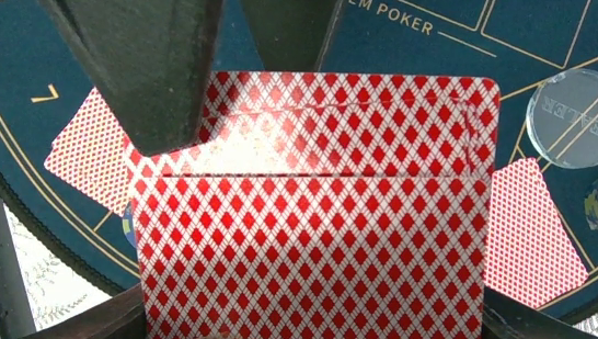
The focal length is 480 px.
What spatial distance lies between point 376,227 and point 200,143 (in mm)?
35

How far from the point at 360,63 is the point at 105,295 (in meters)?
0.220

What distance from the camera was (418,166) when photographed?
85 mm

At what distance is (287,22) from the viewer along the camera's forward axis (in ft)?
0.369

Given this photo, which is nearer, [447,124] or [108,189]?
[447,124]

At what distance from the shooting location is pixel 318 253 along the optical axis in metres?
0.086

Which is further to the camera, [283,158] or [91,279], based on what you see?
[91,279]

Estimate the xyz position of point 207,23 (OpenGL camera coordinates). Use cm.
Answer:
(-1.3, 2.1, -6.9)

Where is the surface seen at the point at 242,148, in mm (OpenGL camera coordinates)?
(-10, 4, -87)

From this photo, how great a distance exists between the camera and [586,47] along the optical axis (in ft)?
1.011

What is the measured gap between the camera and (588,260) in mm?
294

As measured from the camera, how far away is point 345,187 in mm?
86

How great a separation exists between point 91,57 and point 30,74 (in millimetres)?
272

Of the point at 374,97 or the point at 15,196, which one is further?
the point at 15,196

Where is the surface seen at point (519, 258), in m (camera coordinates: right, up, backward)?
(0.141, -0.057, -0.294)

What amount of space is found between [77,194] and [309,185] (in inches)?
10.14

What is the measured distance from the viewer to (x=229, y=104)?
0.087 meters

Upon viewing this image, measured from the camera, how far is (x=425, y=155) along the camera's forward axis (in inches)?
3.32

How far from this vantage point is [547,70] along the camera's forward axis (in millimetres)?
307

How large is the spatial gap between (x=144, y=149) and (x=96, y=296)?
0.824 ft

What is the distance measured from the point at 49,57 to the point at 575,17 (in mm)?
342
